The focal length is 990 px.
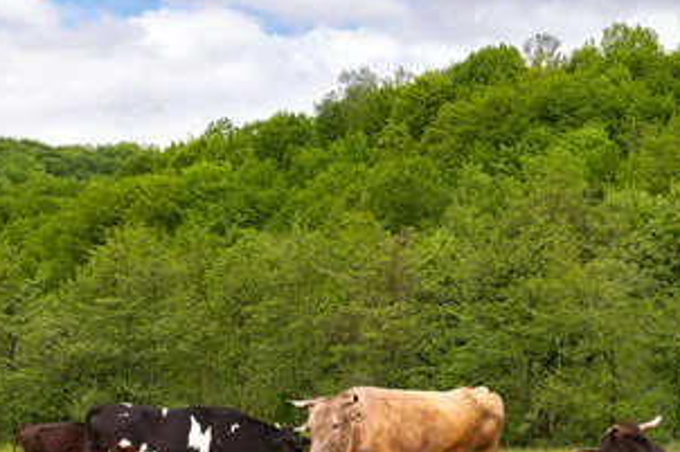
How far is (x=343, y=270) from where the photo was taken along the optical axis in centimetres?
6523

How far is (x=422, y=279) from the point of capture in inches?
2375

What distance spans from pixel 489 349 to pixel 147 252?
1098 inches

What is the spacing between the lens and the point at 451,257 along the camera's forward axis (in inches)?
2609

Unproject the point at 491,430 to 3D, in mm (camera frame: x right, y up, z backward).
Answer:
(2330, -3145, -14941)

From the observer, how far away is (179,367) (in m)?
64.9

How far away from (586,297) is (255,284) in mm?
22286

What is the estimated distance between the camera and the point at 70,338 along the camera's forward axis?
213 ft

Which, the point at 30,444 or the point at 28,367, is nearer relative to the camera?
the point at 30,444

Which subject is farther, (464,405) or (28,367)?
(28,367)

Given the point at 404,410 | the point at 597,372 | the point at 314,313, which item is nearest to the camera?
the point at 404,410

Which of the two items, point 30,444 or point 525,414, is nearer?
point 30,444

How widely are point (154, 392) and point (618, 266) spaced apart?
2980 cm

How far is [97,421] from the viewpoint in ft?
58.0

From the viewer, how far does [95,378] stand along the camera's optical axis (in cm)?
6455

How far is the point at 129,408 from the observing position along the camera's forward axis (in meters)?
17.9

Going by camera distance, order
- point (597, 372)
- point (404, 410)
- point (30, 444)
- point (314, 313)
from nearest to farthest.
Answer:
point (404, 410) → point (30, 444) → point (597, 372) → point (314, 313)

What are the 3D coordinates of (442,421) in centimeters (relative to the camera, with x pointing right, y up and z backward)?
(152, -290, -1448)

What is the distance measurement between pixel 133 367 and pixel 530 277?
86.0ft

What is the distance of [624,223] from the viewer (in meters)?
66.5

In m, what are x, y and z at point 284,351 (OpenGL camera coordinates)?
(-3.41, -7.87, -61.73)

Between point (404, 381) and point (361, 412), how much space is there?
151 feet

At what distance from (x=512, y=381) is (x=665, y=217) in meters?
21.7
